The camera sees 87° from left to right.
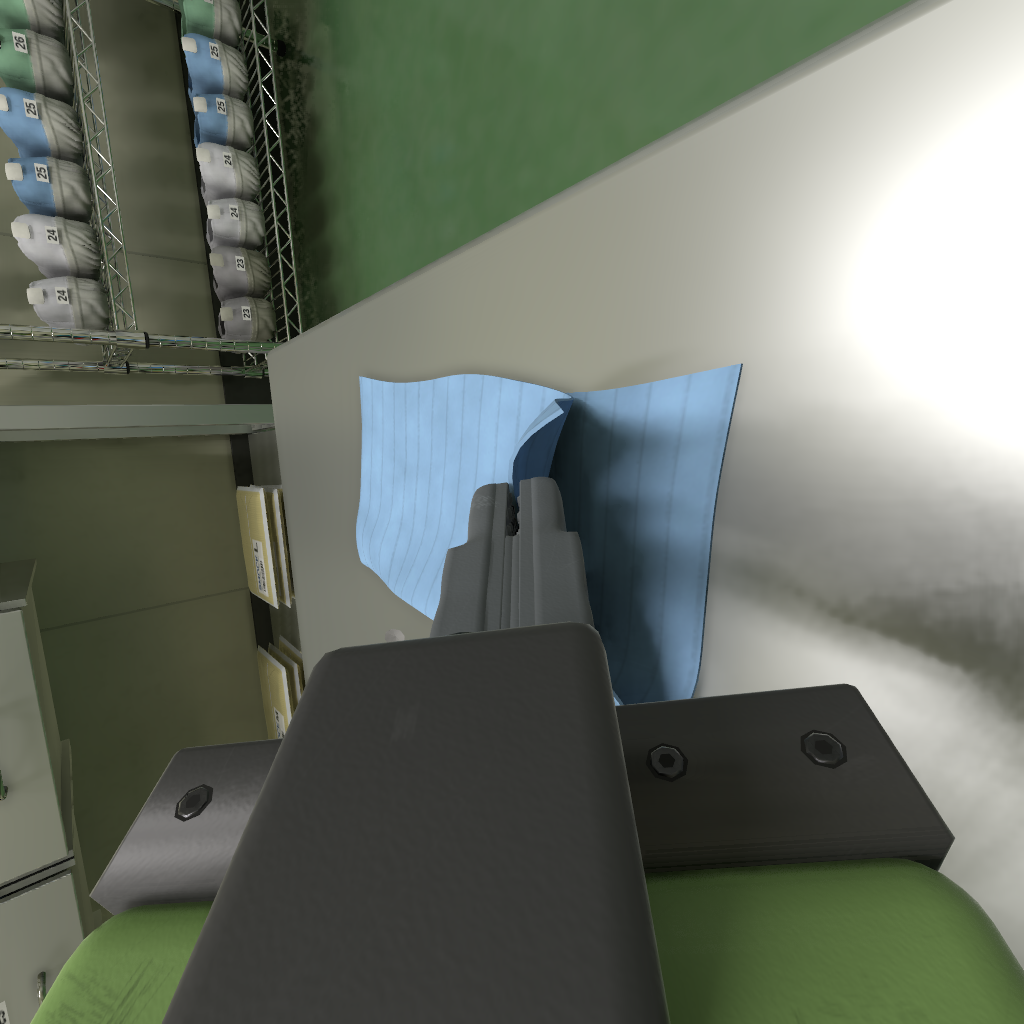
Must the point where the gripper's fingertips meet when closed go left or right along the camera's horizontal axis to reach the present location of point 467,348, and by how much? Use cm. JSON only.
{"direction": "left", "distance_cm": 2.5}

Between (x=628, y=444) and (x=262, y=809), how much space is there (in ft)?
0.551

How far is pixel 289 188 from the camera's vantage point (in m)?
1.532

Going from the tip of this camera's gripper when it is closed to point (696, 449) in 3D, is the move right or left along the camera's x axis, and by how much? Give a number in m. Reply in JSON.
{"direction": "right", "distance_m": 0.056}

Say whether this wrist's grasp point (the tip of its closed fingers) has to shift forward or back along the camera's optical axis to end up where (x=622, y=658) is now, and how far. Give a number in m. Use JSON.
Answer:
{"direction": "forward", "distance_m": 0.047}

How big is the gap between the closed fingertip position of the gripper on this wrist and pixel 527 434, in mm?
27

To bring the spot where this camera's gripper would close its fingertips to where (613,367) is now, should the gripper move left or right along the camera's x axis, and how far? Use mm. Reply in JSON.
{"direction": "right", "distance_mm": 34}

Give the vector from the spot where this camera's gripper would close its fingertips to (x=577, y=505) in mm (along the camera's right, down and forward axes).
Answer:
(24, -5, 57)

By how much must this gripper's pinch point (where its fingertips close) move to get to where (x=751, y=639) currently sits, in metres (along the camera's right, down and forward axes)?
(0.072, 0.038, 0.009)

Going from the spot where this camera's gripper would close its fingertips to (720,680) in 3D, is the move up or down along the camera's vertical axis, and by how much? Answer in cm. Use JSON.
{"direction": "down", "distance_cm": 5.4}

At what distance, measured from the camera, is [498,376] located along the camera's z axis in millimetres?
244

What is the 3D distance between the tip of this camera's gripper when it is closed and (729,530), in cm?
6.7

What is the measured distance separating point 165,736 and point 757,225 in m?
1.781

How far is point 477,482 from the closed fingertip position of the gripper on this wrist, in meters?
0.109

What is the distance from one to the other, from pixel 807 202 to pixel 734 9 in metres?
0.640

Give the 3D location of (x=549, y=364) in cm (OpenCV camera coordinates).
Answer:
(1.5, -6.0, 21.8)

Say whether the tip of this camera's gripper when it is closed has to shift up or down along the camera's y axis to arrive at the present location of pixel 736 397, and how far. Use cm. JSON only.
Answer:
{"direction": "up", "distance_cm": 3.7}

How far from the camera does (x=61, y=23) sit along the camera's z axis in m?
0.931

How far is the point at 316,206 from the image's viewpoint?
55.54 inches

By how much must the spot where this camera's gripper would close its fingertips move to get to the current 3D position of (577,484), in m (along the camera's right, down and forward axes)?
(0.023, -0.014, 0.056)
